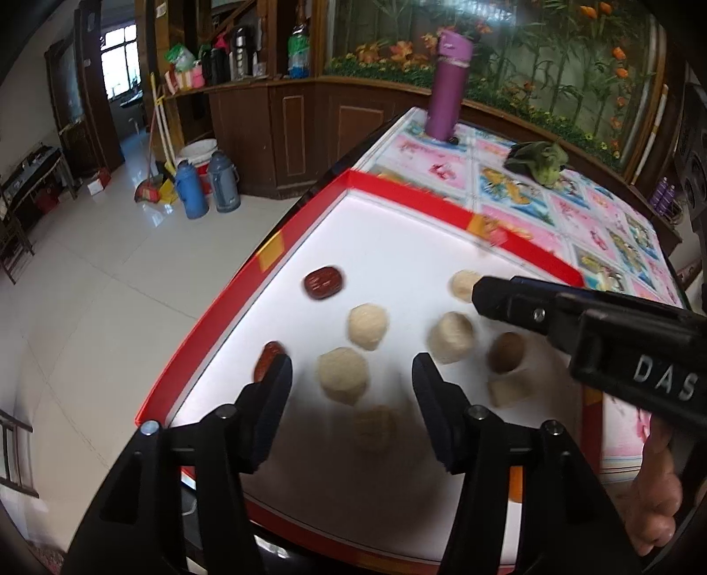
I'd like the distance from the camera to the surface at x=122, y=296.
[a] 102 centimeters [b] 28 centimeters [c] 15 centimeters [d] 53 centimeters
Answer:
[a] 102 centimeters
Which one is closer to the lens, the surface at x=425, y=243 or the surface at x=470, y=155, in this image?
[a] the surface at x=470, y=155 [b] the surface at x=425, y=243
Answer:
[b] the surface at x=425, y=243
How far from the camera would you say the surface at x=401, y=278 is?
[a] 11 centimeters [b] 19 centimeters [c] 6 centimeters [d] 35 centimeters
Answer:
[b] 19 centimeters
The surface at x=532, y=406 — depth?
[a] 14 centimeters [b] 47 centimeters [c] 26 centimeters
Answer:
[a] 14 centimeters
quick q: the surface at x=305, y=393 under 6 centimeters from the cam?
[a] Yes [b] No
Answer:
[b] No
What is the Euclidean distance between the surface at x=305, y=393 and the surface at x=470, y=155?
[a] 98 centimeters [b] 46 centimeters [c] 22 centimeters
Answer:
[b] 46 centimeters
Need depth of the surface at x=197, y=276 from the camera.
[a] 232 centimeters [b] 27 centimeters [c] 55 centimeters [d] 113 centimeters
Answer:
[d] 113 centimeters
need distance the surface at x=401, y=278 to the surface at x=532, y=406
[a] 13 centimeters [b] 6 centimeters
Answer:
[a] 13 centimeters
